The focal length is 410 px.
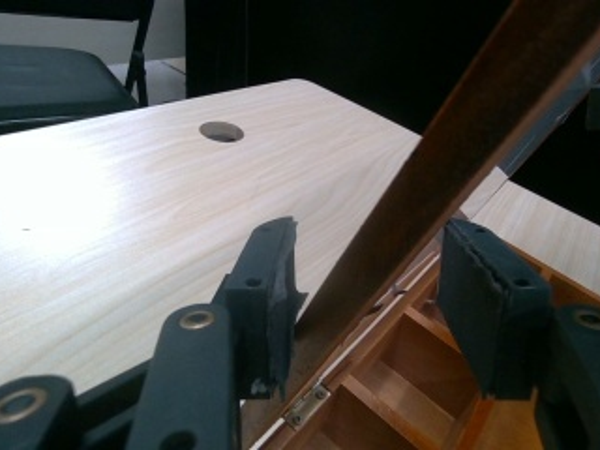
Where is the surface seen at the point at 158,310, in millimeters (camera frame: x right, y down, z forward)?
(-90, 55, 268)

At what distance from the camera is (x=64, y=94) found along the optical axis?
0.940 metres

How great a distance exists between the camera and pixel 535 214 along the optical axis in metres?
0.469

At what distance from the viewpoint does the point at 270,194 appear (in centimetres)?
39.2

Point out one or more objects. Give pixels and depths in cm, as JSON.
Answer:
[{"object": "brass hinge", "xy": [306, 409], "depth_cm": 17.7}]

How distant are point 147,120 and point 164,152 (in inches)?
2.67

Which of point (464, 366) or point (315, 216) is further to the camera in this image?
point (315, 216)

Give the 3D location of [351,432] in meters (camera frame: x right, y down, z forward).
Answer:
(0.026, 0.104, 0.202)

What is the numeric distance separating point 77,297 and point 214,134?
25.4cm

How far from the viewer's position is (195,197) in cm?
36.7

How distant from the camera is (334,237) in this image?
36.0 cm

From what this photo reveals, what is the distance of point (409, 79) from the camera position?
1053 mm

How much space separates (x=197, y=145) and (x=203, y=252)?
165 mm

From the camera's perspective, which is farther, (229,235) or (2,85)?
(2,85)

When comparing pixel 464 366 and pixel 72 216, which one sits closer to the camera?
pixel 464 366

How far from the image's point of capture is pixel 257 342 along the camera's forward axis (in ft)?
0.244

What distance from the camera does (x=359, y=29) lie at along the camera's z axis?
1.115m

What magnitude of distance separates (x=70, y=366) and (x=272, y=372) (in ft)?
0.656
